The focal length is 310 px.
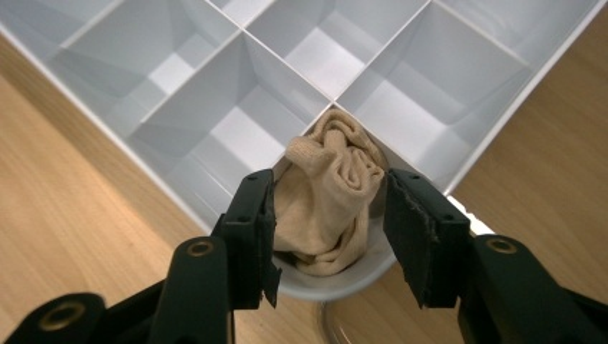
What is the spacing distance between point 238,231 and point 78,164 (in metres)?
0.193

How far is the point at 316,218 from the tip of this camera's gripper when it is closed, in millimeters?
29

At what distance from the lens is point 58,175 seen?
0.204 metres

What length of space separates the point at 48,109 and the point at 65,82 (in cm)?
11.0

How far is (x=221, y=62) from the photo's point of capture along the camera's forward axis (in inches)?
6.44

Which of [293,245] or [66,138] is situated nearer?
[293,245]

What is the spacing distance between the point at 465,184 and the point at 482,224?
1.03 inches

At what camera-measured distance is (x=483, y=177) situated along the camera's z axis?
0.644 feet

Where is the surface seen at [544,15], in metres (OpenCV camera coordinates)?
(0.145, -0.095, 0.187)

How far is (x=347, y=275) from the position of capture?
0.122 meters

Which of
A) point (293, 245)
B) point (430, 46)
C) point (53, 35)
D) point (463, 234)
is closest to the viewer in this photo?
point (463, 234)

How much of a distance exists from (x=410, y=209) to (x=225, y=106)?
151mm

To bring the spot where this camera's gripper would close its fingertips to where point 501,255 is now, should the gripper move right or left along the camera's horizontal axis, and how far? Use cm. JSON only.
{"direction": "right", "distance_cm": 3.0}

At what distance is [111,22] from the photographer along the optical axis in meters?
0.167

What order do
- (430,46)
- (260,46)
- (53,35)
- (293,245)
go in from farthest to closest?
(53,35)
(430,46)
(260,46)
(293,245)

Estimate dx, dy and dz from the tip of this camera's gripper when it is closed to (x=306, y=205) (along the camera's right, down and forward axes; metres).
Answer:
(-0.008, 0.008, 0.021)

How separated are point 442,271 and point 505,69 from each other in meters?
0.140

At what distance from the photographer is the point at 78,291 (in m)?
0.193

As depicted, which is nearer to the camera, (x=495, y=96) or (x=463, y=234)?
(x=463, y=234)

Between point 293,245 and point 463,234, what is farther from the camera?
point 293,245

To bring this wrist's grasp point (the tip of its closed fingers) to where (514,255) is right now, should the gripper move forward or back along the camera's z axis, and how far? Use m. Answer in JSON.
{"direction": "back", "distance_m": 0.051}

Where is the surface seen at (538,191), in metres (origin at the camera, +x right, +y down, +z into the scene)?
(0.147, 0.012, 0.193)

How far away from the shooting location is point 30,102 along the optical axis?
21.6 cm

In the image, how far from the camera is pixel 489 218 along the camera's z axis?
0.625 feet

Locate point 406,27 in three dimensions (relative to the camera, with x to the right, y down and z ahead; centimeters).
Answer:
(5.3, -7.5, 16.1)

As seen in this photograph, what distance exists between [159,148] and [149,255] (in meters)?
0.069

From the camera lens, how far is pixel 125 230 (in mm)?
195
